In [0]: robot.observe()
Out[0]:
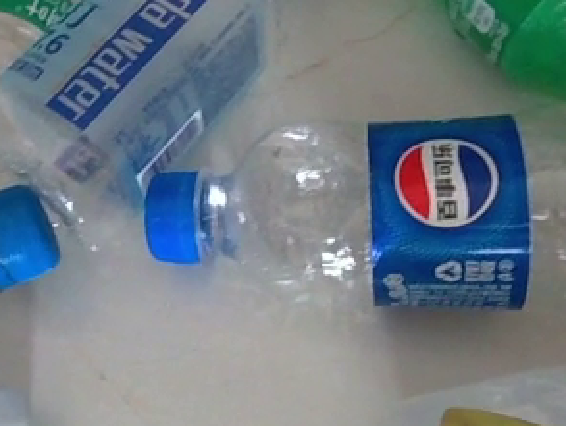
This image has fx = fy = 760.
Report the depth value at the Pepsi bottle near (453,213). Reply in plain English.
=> About 209 mm from the camera.
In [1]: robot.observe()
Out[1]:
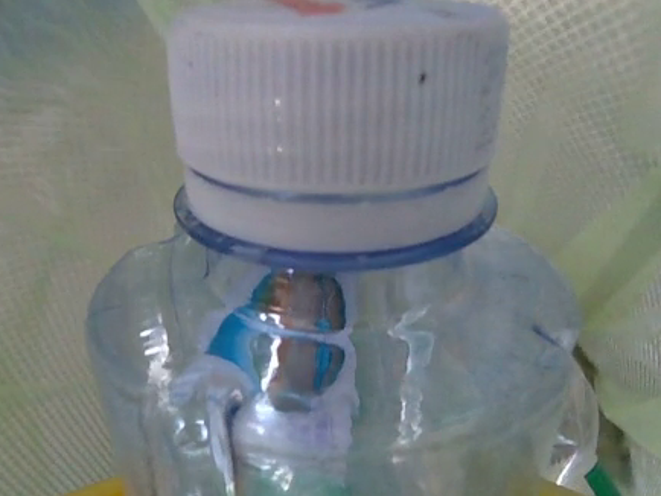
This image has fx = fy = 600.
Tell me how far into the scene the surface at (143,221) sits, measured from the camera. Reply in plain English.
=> 208 mm.
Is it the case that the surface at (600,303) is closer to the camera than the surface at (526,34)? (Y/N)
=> N
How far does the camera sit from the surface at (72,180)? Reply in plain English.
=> Its depth is about 177 mm.
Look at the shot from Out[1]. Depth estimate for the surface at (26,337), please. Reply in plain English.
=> That's 188 mm.
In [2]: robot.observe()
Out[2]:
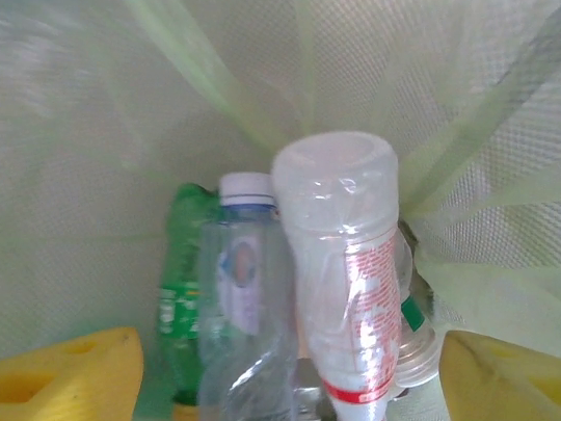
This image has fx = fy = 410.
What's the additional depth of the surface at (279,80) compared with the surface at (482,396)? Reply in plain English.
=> Just about 135 mm.
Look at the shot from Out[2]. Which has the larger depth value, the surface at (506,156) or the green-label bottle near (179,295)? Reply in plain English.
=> The green-label bottle near (179,295), it's more distant.
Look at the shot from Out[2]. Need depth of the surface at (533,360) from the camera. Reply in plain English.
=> Looks like 75 mm.
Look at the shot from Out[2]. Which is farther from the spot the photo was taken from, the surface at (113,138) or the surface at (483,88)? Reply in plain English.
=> The surface at (113,138) is more distant.
